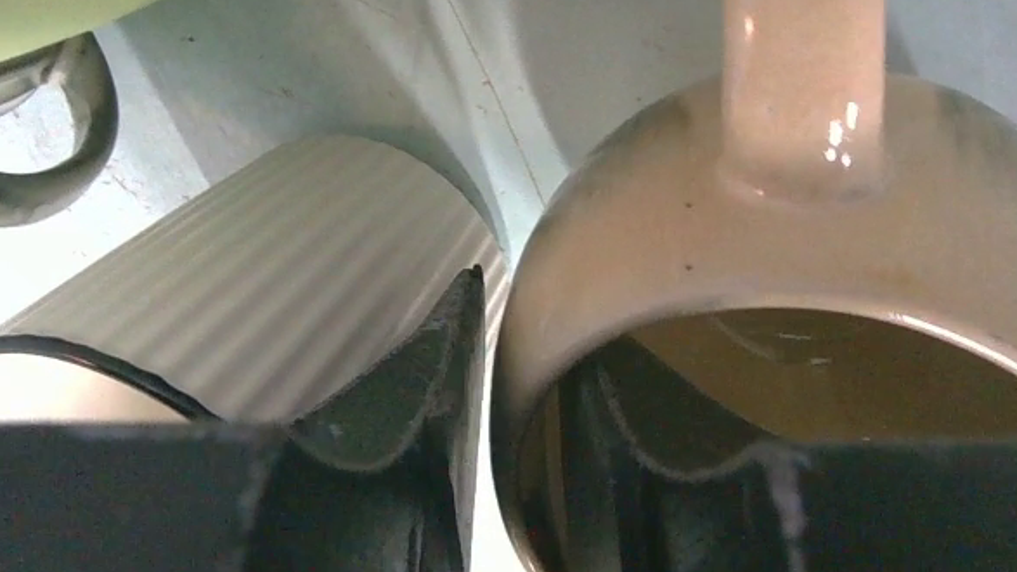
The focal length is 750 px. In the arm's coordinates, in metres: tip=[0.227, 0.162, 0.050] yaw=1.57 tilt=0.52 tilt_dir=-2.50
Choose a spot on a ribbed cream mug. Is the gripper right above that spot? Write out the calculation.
Ribbed cream mug: at (816, 233)
Spot straight below the gripper: (578, 199)
Error right in the image ~ 0.048 m
Error up in the image ~ 0.045 m, after correcting for the viewing angle (in raw pixels, the point is below the landing spot)
Image right, in the arm's axes = (cos(yaw), sin(yaw)) = (cos(1.57), sin(1.57)) = (0.001, 1.000)
Image up, in the arm's axes = (-sin(yaw), cos(yaw)) = (-1.000, 0.001)
Move = error right * image right + error up * image up = 0.048 * (0.001, 1.000) + 0.045 * (-1.000, 0.001) = (-0.045, 0.048) m
New position = tip + move = (0.227, 0.162) + (-0.045, 0.048) = (0.182, 0.210) m
Length of the move = sqrt((-0.045)**2 + 0.048**2) = 0.066 m
Lined up (within 0.02 m)? 0.066 >= 0.02, so no
